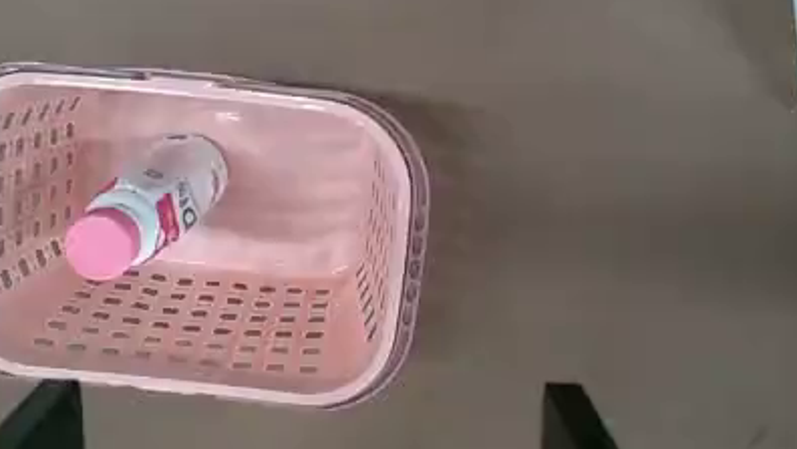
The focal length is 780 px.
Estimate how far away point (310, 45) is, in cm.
61.9
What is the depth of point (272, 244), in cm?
64.4
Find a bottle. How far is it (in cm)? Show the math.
Pixel: (166, 188)
Edge pixels: (115, 177), (176, 238)
Apparent span = √((176 − 115)² + (238 − 177)²) = 86 px
Real span ≈ 5.3 cm
Distance = focal length × real span ÷ apparent span = 780 × 5.3 ÷ 86 = 48.1 cm
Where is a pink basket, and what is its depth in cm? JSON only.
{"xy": [282, 301], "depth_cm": 60.8}
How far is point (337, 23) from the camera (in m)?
0.615
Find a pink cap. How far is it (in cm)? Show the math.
Pixel: (103, 240)
Edge pixels: (75, 271), (130, 217)
Apparent span = √((130 − 75)² + (271 − 217)²) = 77 px
Real span ≈ 4.2 cm
Distance = focal length × real span ÷ apparent span = 780 × 4.2 ÷ 77 = 42.5 cm
